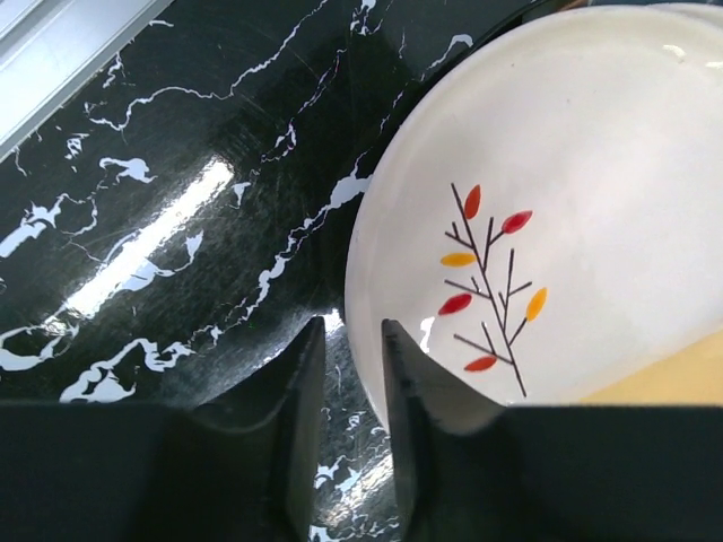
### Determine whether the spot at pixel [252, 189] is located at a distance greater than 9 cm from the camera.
yep

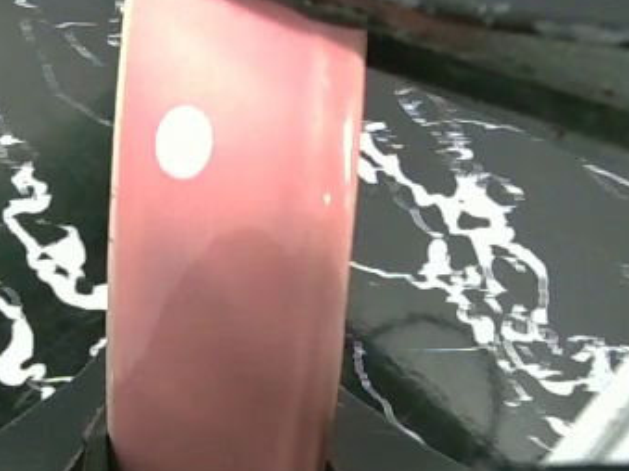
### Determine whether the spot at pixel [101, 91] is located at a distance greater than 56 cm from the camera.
nope

